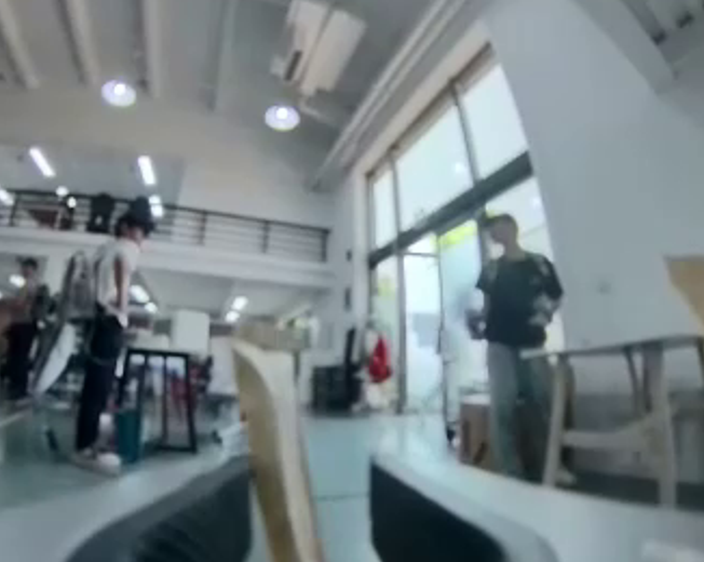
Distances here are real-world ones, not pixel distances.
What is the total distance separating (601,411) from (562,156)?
1.919 meters

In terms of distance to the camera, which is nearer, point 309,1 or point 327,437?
point 327,437

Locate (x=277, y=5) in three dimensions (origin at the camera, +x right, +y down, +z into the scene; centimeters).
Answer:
(-100.7, -421.2, 404.1)

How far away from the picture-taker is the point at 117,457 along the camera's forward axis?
1448 millimetres

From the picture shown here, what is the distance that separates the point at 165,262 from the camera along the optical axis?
498.0cm

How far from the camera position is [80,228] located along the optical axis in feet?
15.581

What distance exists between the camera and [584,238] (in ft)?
7.167

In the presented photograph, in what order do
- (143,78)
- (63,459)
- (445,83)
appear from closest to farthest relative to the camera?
(63,459) → (445,83) → (143,78)

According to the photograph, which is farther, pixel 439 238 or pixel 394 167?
pixel 394 167

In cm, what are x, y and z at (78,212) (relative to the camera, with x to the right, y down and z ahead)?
(-505.4, -135.7, 479.7)

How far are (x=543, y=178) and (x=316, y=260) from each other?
15.011 ft

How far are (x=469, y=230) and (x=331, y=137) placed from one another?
4152mm

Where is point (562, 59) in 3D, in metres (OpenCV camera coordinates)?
(1.809, -1.861, 2.258)

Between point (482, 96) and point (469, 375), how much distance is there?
3271mm

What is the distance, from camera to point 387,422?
12.025 feet

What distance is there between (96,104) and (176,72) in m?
1.779

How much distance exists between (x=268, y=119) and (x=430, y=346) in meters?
4.484

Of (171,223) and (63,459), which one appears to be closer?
(63,459)

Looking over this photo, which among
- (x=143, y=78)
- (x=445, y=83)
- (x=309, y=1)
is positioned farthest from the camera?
(x=143, y=78)

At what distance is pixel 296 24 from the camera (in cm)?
365.3

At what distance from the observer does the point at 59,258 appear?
4120 millimetres

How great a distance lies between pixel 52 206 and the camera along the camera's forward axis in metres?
4.571

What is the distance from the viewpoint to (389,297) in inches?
203.43
